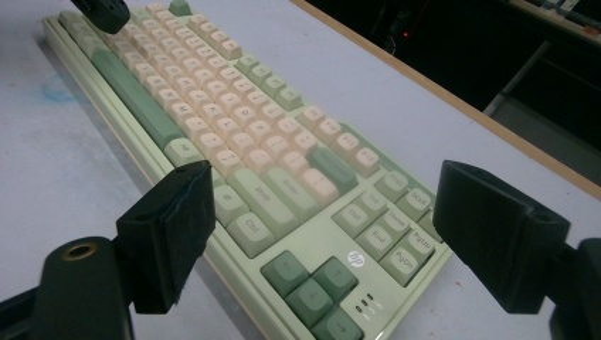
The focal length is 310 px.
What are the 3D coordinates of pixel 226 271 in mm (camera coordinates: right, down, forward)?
(-39, 54, 163)

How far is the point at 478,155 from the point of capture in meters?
0.348

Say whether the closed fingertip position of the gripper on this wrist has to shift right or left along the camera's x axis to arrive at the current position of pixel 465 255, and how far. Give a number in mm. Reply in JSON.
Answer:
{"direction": "right", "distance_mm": 37}

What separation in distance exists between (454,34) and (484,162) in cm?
157.8

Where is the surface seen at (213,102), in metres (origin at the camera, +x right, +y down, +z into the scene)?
(-0.066, -0.052, 0.237)

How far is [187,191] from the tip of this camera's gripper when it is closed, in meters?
0.050

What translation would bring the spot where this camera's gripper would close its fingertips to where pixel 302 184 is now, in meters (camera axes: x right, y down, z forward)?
(-0.007, 0.003, 0.089)

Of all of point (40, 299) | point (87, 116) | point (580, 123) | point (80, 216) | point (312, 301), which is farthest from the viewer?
point (580, 123)

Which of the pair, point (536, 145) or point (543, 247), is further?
point (536, 145)

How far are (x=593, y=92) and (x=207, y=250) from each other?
1677 millimetres

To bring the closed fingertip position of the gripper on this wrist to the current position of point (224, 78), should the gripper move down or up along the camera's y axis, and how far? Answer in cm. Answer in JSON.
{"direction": "up", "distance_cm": 8.3}

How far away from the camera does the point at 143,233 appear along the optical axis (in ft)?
0.211

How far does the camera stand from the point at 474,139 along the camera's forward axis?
37.0 cm

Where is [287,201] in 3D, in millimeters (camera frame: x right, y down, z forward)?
(-8, 20, 188)

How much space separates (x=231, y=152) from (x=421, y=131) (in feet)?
0.782

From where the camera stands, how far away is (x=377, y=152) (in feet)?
0.811

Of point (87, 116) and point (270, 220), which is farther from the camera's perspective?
point (87, 116)

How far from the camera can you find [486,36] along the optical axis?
147.8 cm

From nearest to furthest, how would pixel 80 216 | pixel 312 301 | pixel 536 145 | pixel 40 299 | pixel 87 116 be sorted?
1. pixel 40 299
2. pixel 312 301
3. pixel 80 216
4. pixel 87 116
5. pixel 536 145

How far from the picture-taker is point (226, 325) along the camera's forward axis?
0.156 m

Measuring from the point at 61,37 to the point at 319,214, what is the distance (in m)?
0.261

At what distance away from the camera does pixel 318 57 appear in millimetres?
420

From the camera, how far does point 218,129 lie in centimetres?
21.6

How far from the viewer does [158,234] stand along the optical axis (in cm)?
6.6

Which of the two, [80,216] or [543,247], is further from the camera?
[80,216]

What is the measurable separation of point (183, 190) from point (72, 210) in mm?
140

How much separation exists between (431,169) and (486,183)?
0.242 m
